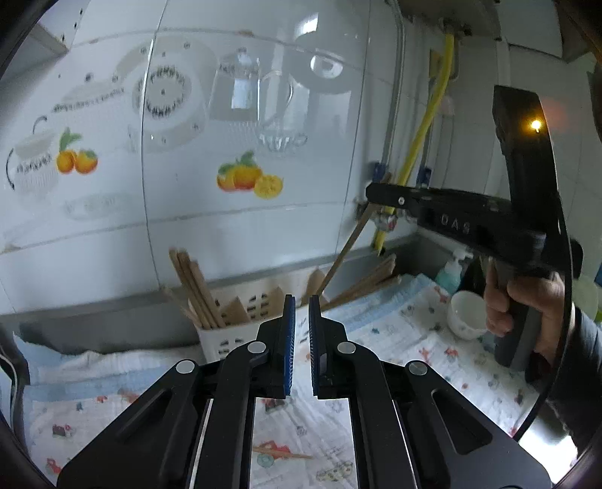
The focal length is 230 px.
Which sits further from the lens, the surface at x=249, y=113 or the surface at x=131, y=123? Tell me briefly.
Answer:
Looks like the surface at x=249, y=113.
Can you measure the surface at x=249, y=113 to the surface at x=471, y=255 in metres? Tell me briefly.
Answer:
Roughly 0.558 m in a straight line.
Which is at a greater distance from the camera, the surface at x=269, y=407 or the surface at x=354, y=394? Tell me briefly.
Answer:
The farther one is the surface at x=269, y=407.
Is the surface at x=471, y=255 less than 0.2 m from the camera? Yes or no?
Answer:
no
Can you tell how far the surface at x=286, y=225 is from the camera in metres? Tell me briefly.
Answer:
Maybe 0.372 m.
